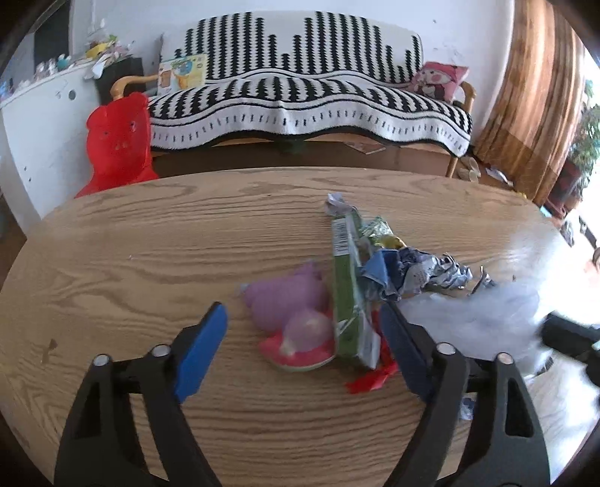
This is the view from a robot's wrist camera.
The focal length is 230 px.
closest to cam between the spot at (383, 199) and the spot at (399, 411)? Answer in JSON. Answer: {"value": "spot at (399, 411)"}
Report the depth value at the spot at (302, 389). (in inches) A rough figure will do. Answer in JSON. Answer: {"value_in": 5}
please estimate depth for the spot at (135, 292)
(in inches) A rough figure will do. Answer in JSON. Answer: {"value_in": 7}
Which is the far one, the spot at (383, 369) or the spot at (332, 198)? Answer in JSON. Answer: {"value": "spot at (332, 198)"}
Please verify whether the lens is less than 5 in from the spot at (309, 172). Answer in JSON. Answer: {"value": false}
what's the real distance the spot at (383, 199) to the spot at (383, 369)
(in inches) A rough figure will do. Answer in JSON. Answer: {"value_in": 8}
